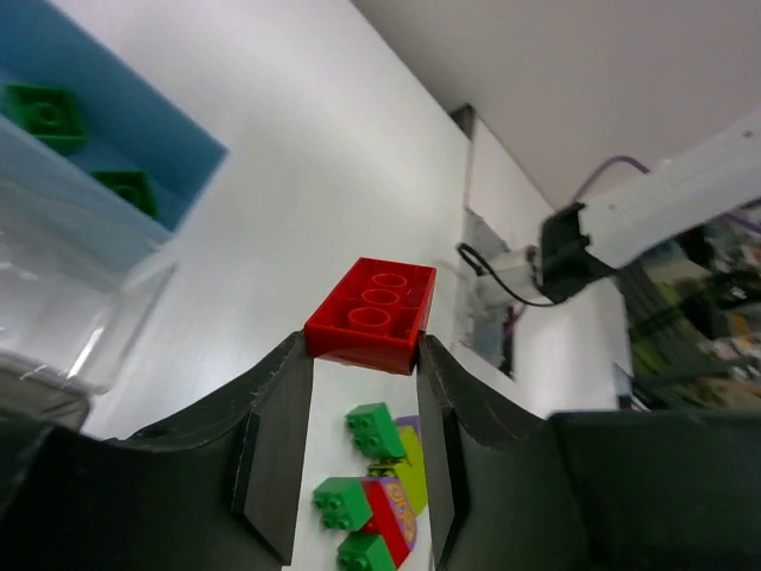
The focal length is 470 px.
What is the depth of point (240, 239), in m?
0.359
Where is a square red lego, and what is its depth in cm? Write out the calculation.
Pixel: (369, 324)
Edges: (324, 302), (425, 323)
Span in pixels = √((425 − 324)² + (323 − 302)²) = 103 px
Actual span ≈ 3.4 cm
Distance = focal length × actual span / span in pixels = 470 × 3.4 / 103 = 15.5 cm
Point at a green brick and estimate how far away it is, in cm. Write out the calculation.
Pixel: (339, 496)
Edges: (331, 478), (352, 530)
Span in pixels = √((352 − 331)² + (530 − 478)²) = 56 px
Actual span ≈ 3.9 cm
Distance = focal length × actual span / span in pixels = 470 × 3.9 / 56 = 32.7 cm
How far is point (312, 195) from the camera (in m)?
0.431
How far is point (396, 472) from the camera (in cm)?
37.5
